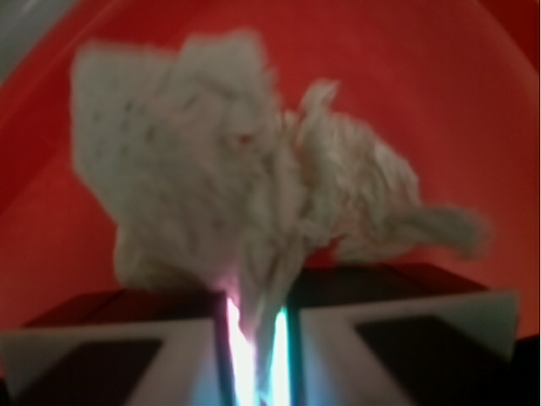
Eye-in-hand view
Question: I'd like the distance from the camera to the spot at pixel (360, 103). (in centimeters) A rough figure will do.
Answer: 8 centimeters.

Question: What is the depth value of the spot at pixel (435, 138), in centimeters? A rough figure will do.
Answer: 8 centimeters.

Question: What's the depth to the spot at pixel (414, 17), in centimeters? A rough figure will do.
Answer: 8 centimeters.

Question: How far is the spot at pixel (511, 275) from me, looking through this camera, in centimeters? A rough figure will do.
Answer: 8 centimeters.

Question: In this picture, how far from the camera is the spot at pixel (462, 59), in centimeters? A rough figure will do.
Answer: 8 centimeters.

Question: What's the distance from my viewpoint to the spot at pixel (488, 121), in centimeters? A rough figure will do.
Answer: 8 centimeters.

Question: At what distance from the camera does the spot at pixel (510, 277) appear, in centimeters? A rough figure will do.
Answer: 8 centimeters.

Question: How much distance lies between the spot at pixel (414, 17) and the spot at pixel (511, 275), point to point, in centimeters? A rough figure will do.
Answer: 8 centimeters.

